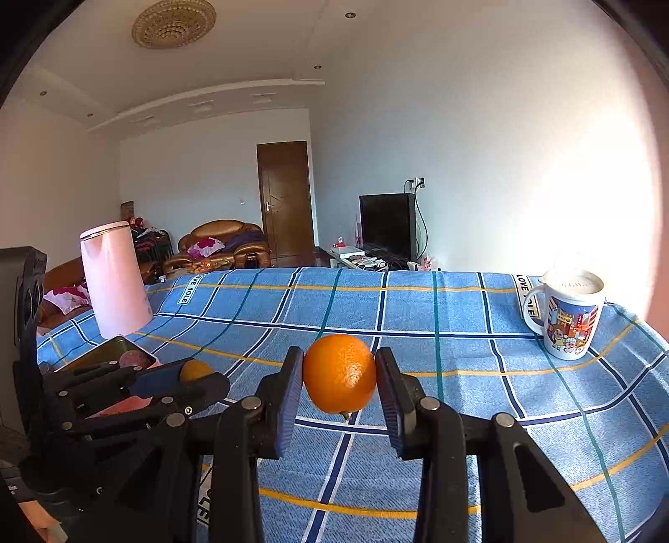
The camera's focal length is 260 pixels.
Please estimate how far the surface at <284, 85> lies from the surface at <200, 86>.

Around 48.1 in, point to point.

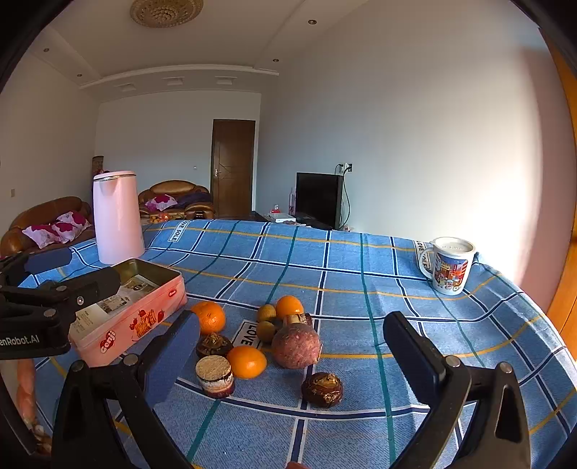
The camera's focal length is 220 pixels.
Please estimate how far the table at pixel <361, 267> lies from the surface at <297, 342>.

Around 11.6 in, point to point.

